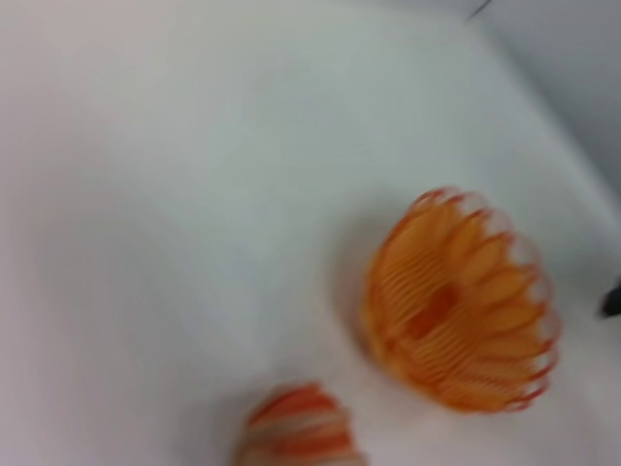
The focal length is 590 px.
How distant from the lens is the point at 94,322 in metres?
0.26

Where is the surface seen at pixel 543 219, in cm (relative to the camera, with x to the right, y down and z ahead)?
(23.2, -1.5, 57.6)

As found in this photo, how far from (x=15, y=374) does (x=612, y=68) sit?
0.77m

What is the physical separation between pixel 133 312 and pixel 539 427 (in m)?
0.29

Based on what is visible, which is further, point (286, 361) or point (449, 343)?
point (449, 343)

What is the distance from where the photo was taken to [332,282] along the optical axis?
35.8 centimetres

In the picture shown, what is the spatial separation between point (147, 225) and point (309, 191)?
124 mm

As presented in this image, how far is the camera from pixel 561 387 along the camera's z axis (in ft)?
1.48

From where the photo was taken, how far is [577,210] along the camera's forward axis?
2.097 ft

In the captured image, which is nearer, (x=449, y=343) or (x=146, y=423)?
(x=146, y=423)

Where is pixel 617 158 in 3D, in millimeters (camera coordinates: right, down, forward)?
(412, -101, 784)

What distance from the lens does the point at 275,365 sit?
30.3 cm

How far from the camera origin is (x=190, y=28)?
1.294 ft

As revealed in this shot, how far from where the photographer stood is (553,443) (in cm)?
41.3

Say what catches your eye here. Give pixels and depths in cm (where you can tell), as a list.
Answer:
- basket [458,302]
- bread [296,438]: 24.8 cm

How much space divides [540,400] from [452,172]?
198 millimetres

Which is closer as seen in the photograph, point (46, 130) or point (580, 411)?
point (46, 130)

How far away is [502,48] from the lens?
29.52 inches
